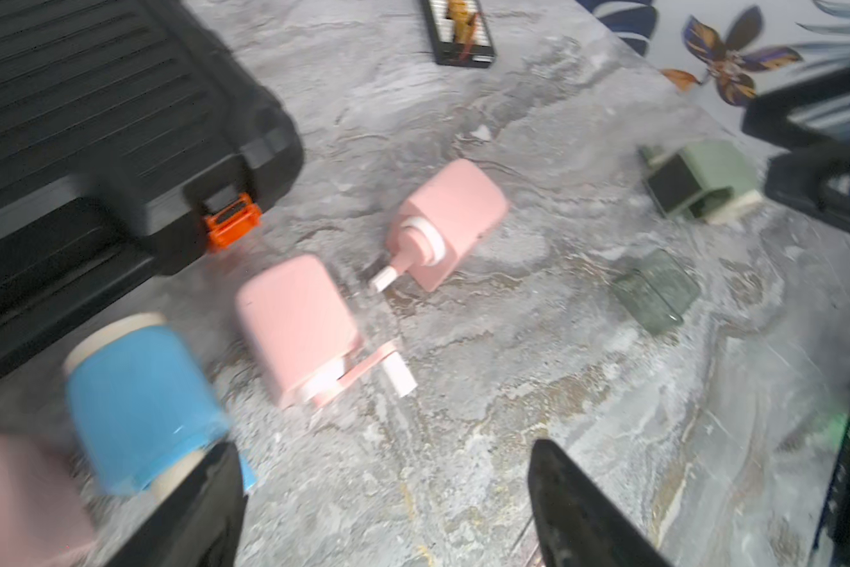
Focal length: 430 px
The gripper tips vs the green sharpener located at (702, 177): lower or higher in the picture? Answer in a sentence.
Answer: In the picture, the gripper tips appear lower than the green sharpener located at (702, 177).
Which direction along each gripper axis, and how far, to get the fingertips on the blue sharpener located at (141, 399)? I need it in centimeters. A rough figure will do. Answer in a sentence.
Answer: Shift 11 centimetres left, 7 centimetres down and 8 centimetres forward.
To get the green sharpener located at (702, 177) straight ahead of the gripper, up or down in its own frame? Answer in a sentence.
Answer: Shift down.
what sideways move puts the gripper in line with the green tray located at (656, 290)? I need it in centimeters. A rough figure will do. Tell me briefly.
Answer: Close to 25 centimetres right.
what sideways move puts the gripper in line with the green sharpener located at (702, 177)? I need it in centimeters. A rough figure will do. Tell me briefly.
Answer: Close to 30 centimetres right.
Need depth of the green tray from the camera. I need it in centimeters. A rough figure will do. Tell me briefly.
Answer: 40 centimetres, roughly.
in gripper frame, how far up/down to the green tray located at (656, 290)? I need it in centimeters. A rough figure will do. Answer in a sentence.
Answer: For the arm to point straight at the green tray located at (656, 290), its up/down shift in the end effector's frame is 15 centimetres down.
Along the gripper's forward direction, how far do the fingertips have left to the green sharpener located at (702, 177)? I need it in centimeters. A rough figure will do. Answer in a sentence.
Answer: I'd say 32 centimetres.
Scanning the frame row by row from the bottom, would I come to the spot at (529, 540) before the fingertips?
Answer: Yes.
